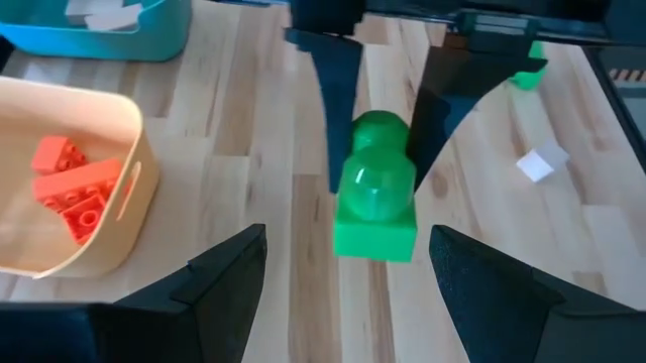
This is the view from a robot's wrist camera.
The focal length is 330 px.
**Question:** Viewing this photo on a small screen that starts at the top and scrolls down, which of the red-orange studded plastic block seen at (82, 216) or the green block seen at (526, 80) comes into view first? Format: JSON
**Answer:** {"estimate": "the green block"}

**Question:** Suppose a depth sensor's output is colored so far things are bright and near things are dark. Which of the red-orange studded plastic block seen at (82, 216) or the green block seen at (526, 80) shows up darker? Format: JSON
**Answer:** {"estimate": "the red-orange studded plastic block"}

**Question:** Putting the red-orange studded plastic block seen at (82, 216) and the green block seen at (526, 80) in a lunchbox without changing their sideways order in the image, on which side does the green block seen at (526, 80) end up: left or right? Format: JSON
**Answer:** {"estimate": "right"}

**Question:** If the green block seen at (526, 80) and the red-orange studded plastic block seen at (82, 216) were towed in a line straight toward the camera, would the green block seen at (526, 80) be in front? Format: JSON
**Answer:** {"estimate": "no"}

**Question:** Using column numbers that increase to the right, is the column of the green block seen at (526, 80) the bigger number compared with the orange block seen at (62, 190)? Format: JSON
**Answer:** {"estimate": "yes"}

**Question:** If the robot grabbed at the view's centre and missed the orange block seen at (62, 190), which way should the next attempt move, left or right? Format: JSON
**Answer:** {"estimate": "left"}

